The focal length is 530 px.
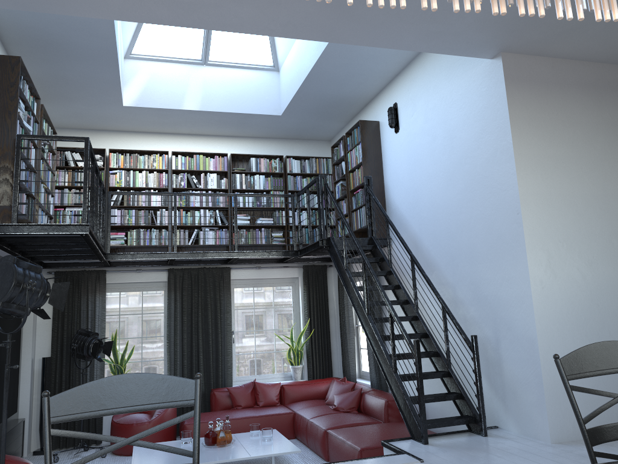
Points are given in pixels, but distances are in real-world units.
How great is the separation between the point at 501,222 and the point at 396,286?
1.67 m

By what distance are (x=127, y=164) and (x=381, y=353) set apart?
4828 millimetres

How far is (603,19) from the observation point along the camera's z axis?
14.2 ft

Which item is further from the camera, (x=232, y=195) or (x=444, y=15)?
(x=232, y=195)

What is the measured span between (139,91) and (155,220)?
186 cm

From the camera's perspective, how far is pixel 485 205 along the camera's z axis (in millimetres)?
5007

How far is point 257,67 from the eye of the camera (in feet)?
26.1

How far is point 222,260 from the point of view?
326 inches

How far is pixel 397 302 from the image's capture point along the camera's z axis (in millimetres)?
5847

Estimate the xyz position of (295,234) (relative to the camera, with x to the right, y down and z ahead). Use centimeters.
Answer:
(-20, 35, 777)

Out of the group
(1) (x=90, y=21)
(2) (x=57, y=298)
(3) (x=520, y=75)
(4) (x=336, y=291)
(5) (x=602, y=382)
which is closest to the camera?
(2) (x=57, y=298)

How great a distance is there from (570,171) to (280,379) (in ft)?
17.8

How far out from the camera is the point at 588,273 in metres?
4.60

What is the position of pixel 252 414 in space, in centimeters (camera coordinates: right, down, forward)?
(-74, 268, 704)

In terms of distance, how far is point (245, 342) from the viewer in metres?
8.33

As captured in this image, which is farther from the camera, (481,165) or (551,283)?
(481,165)

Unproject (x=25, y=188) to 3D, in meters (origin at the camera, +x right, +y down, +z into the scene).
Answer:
(-2.87, -0.22, 5.40)

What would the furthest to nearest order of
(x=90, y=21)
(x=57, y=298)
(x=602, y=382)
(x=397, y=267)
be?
(x=397, y=267)
(x=90, y=21)
(x=602, y=382)
(x=57, y=298)

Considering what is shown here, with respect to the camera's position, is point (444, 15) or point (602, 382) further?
point (602, 382)

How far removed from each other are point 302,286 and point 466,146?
13.6ft

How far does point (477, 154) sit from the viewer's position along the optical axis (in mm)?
5131

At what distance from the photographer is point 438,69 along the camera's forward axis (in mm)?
5836

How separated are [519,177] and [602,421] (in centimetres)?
210
